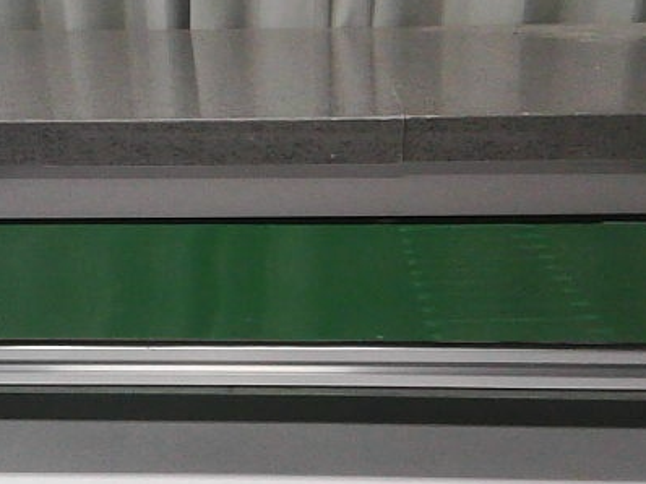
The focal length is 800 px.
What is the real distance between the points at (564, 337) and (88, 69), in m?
1.07
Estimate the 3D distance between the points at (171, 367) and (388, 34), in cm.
97.7
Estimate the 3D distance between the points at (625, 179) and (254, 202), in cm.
31.5
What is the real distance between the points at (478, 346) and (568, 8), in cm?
108.4
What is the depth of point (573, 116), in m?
0.64
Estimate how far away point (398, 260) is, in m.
0.43
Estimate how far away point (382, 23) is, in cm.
120.8
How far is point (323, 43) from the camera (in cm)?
123.2
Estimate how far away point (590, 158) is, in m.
0.66
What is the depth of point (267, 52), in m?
1.24
